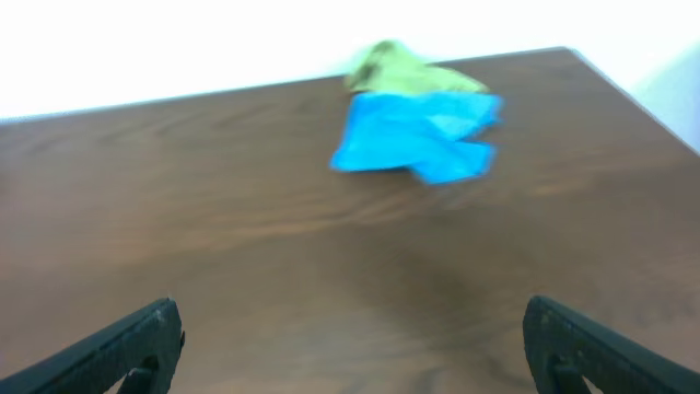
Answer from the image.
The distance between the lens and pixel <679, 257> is 16 inches.
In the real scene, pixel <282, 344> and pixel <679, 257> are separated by 18 inches, point to point.
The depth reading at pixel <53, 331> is 15 inches.
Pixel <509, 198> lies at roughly 18 inches from the camera.
